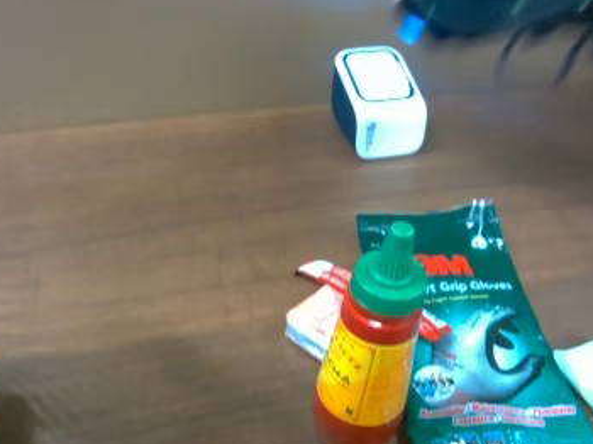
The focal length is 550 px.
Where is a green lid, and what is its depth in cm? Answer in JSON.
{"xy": [387, 275], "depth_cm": 28.8}
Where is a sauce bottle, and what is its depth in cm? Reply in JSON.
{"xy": [365, 373], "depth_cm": 32.2}
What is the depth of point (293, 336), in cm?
44.3
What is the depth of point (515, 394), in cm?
40.8
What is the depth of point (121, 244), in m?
0.54
